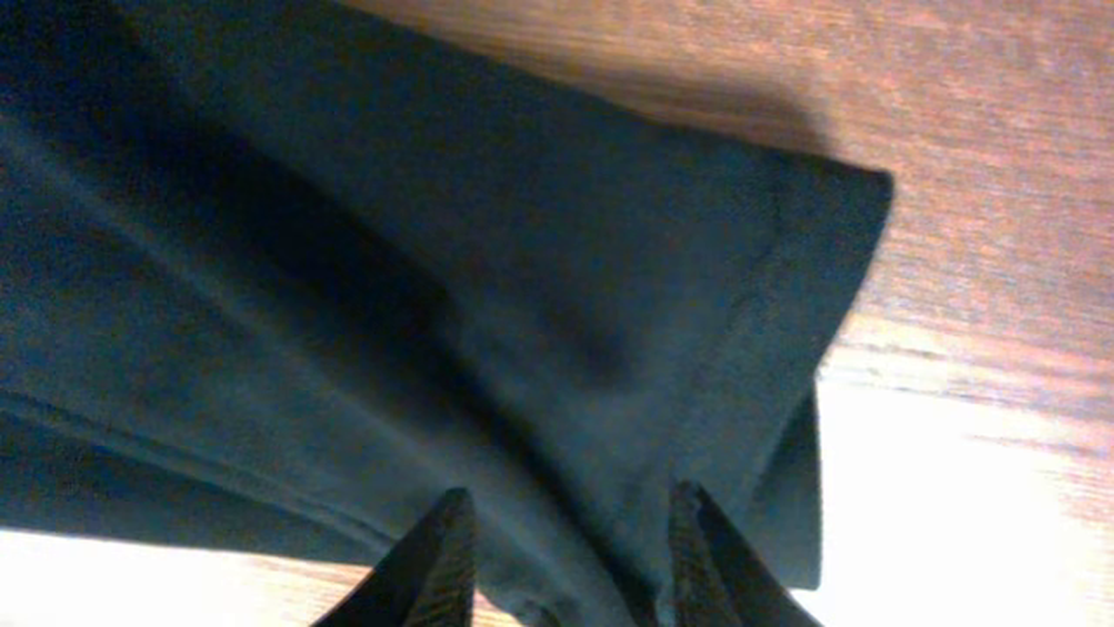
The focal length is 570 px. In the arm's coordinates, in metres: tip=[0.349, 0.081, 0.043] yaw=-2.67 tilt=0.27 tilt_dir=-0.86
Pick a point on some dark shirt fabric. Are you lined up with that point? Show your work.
Dark shirt fabric: at (392, 279)
Spot straight below the gripper: (563, 424)
Offset right in the image ~ -0.043 m
Offset up in the image ~ 0.035 m
Image right, in the arm's axes = (cos(yaw), sin(yaw)) = (cos(-2.67), sin(-2.67)) = (-0.891, -0.454)
Image up, in the arm's axes = (-sin(yaw), cos(yaw)) = (0.454, -0.891)
Move = offset right * image right + offset up * image up = -0.043 * (-0.891, -0.454) + 0.035 * (0.454, -0.891) = (0.054, -0.012) m
New position = tip + move = (0.349, 0.081) + (0.054, -0.012) = (0.403, 0.069) m
Length of the move = sqrt(0.054**2 + (-0.012)**2) = 0.055 m
Lined up (within 0.02 m)? 0.055 >= 0.02, so no
